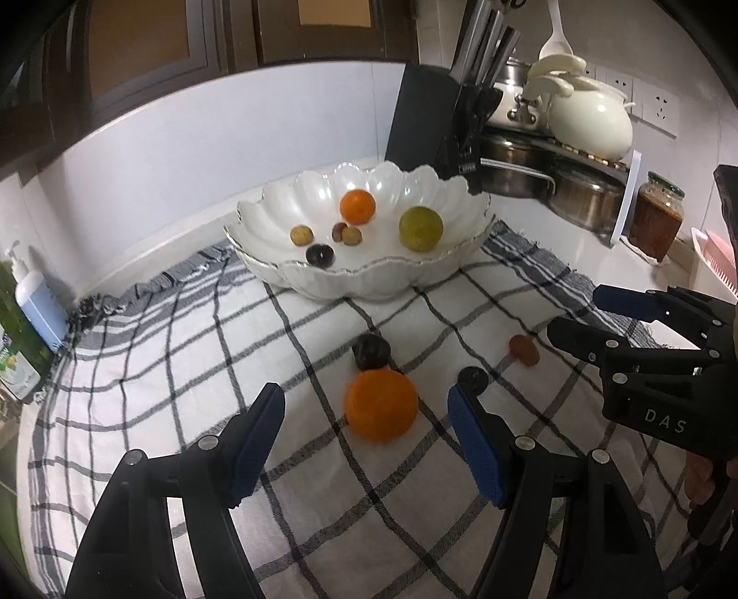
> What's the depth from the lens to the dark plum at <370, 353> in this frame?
19.7 centimetres
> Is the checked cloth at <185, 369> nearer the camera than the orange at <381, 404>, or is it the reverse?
the orange
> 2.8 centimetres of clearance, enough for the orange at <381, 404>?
no
